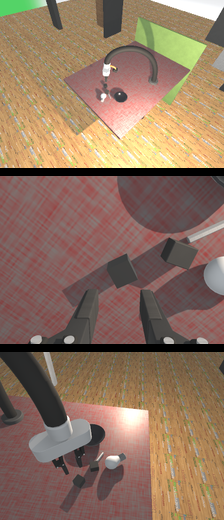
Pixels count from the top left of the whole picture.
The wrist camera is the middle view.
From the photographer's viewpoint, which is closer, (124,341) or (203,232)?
(203,232)

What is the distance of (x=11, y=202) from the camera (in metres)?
0.20

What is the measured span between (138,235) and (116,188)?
63 millimetres

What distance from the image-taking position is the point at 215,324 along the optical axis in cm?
24.3

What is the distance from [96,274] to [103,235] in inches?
2.19

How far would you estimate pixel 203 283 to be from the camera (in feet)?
0.73

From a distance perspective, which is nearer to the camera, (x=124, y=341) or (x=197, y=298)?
(x=197, y=298)

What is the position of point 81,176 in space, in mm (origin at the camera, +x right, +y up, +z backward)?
(-36, 98, -186)

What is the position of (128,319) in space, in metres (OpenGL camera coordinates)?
(0.025, -0.091, -0.246)

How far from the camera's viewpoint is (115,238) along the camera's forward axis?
0.21 metres

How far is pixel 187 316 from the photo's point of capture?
0.24m

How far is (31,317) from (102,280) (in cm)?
12.8

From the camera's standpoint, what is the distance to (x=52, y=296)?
239mm

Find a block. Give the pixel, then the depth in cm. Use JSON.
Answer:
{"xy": [121, 271], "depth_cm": 19.1}

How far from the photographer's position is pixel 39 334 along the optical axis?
0.26 m

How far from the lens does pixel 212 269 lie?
18.6cm

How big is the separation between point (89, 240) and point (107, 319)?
0.13m

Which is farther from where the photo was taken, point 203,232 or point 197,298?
point 197,298
